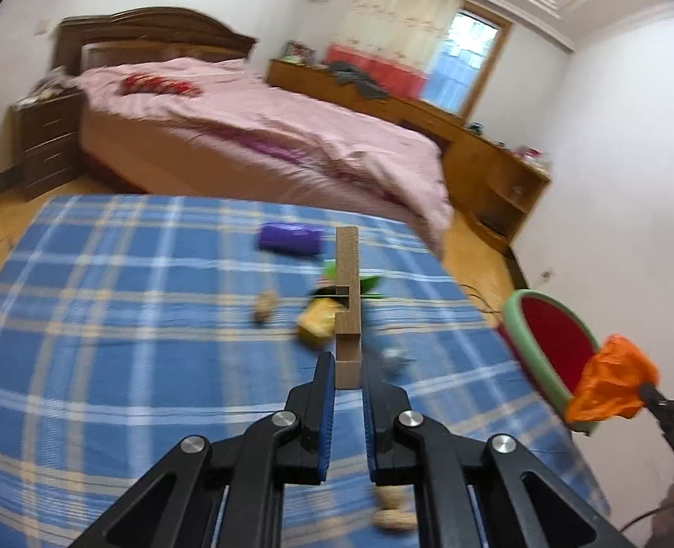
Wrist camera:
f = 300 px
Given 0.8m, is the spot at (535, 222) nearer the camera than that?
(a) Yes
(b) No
(b)

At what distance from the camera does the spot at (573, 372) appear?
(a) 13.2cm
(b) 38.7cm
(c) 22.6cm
(b)

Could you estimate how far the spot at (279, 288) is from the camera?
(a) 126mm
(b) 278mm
(b)

